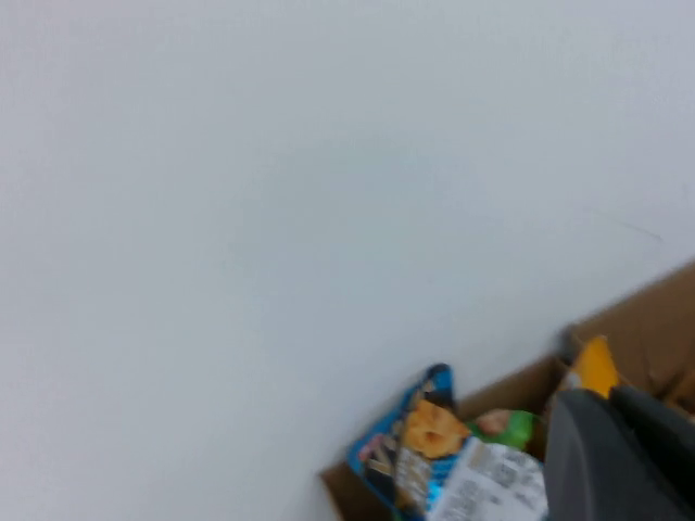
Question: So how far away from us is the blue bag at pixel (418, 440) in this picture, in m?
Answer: 0.652 m

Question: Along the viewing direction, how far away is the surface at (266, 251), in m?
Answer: 0.554 m

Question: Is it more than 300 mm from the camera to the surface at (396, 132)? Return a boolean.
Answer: True

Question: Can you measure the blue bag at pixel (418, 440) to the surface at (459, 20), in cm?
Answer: 39.1 cm

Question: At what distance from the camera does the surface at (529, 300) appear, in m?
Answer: 0.709 m

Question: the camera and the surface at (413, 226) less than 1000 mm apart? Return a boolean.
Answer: True

